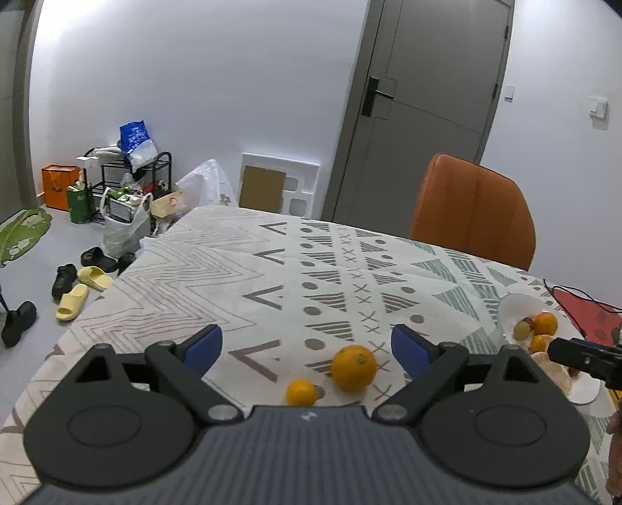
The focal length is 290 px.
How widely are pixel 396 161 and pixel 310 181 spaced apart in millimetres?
520

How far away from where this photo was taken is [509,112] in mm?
1182

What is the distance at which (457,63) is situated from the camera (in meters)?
1.218

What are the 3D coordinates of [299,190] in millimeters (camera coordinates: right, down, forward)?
(-56, -409, 1675)

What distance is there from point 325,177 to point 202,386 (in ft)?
5.462

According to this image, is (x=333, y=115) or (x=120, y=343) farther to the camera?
(x=333, y=115)

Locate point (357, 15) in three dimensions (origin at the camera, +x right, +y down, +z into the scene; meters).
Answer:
(0.268, -1.331, 1.137)

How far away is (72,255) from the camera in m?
1.300

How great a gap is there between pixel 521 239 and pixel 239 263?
2.704 feet

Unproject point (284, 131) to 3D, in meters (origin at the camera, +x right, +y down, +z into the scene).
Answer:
(-0.135, -0.727, 1.519)

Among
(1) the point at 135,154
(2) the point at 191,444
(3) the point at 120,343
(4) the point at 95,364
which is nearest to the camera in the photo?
(2) the point at 191,444

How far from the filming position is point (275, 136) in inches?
60.49

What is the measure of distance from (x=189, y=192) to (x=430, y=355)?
1.607m

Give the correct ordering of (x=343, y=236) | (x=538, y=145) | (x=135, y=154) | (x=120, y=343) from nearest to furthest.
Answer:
(x=120, y=343) → (x=343, y=236) → (x=538, y=145) → (x=135, y=154)

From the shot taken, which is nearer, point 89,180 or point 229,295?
point 229,295

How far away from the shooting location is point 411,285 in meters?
0.371

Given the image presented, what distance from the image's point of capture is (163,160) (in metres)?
1.578

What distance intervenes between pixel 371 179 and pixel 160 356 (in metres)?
1.688

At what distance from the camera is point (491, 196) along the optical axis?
2.384ft

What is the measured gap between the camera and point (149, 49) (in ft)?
4.002

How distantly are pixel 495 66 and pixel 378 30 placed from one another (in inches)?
30.01

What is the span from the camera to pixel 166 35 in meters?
1.183

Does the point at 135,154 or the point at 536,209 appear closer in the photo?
the point at 536,209
